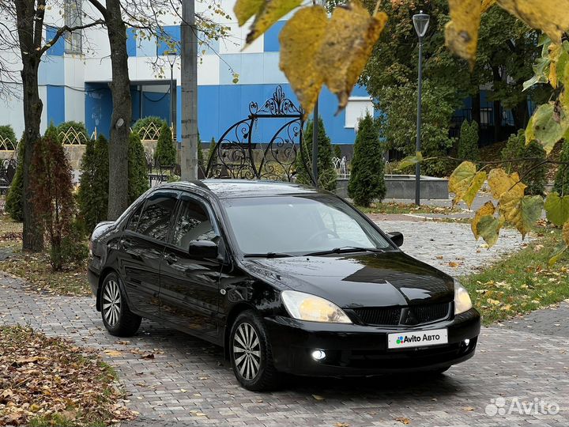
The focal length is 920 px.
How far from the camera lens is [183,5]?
41.5ft

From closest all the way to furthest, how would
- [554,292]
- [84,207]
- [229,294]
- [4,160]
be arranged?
[229,294] → [554,292] → [84,207] → [4,160]

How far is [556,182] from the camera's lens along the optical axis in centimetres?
2016

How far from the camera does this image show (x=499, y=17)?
117 ft

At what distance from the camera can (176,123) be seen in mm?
51250

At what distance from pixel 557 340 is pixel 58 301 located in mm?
5998

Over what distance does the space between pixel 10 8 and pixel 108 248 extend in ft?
27.3

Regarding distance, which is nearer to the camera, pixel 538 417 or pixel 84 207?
pixel 538 417

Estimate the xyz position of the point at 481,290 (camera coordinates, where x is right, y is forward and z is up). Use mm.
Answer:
(2517, 11695, -984)

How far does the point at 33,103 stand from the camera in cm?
1543

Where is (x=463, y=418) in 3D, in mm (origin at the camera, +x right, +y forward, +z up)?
(1203, 6156, -1378)

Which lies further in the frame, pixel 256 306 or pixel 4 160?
pixel 4 160

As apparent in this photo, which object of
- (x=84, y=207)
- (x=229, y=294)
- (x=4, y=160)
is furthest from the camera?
(x=4, y=160)

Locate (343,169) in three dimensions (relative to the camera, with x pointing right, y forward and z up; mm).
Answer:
(2285, 35562, 1702)

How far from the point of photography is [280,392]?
6.70 metres

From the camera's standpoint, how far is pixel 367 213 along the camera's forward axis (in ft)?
79.8

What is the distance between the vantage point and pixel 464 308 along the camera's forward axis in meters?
6.88

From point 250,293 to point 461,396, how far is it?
1.74m

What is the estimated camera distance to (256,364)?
6605mm

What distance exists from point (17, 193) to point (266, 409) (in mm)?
18273

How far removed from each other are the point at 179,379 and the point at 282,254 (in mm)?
1281

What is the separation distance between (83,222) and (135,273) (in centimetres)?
613

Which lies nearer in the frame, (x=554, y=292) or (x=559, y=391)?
(x=559, y=391)
